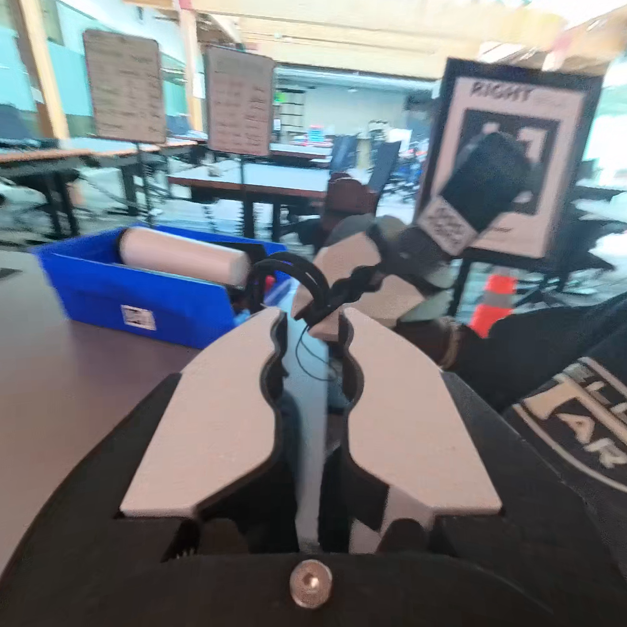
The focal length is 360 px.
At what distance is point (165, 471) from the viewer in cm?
6.7

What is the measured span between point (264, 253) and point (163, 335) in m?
0.196

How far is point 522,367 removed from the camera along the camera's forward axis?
0.364 m

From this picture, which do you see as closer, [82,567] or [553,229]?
[82,567]

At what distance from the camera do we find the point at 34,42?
144.34 inches

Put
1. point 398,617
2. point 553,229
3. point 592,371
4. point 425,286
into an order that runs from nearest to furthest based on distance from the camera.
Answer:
point 398,617, point 425,286, point 592,371, point 553,229

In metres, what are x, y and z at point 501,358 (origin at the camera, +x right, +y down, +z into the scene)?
(0.208, 0.052, 0.390)

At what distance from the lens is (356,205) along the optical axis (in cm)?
208.2

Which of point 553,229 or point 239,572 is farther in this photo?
point 553,229

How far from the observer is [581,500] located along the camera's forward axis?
0.199 feet

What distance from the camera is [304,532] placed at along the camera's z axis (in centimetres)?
25.7

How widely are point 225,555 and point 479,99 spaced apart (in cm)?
72.7

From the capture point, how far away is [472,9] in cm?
519.0

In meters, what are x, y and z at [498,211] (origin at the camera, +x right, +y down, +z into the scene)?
(0.120, -0.065, 0.237)

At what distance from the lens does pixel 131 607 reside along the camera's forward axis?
4.4 cm

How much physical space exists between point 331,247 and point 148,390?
289 mm

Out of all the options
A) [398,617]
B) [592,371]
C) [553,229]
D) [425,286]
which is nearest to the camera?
[398,617]

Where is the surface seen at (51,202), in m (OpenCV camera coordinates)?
(-2.059, -0.850, 2.885)

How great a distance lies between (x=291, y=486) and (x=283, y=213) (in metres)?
3.223

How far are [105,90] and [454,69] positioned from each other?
1266 mm

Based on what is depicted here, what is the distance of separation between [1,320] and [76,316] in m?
0.103

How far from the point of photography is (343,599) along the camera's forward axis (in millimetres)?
45

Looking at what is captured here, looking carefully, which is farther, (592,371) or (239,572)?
(592,371)
